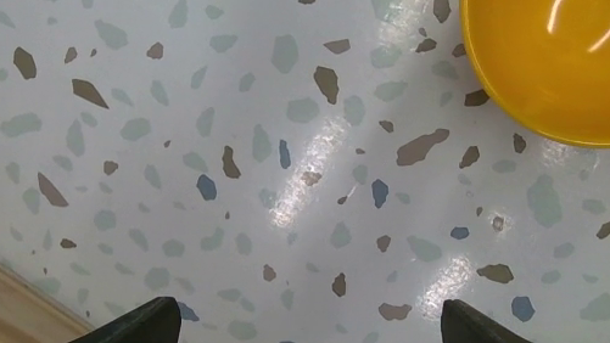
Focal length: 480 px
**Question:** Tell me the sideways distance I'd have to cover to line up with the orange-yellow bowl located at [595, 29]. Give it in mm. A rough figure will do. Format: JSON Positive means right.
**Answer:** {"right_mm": 124}

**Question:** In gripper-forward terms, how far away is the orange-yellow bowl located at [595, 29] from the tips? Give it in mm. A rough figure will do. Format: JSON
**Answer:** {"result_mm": 122}

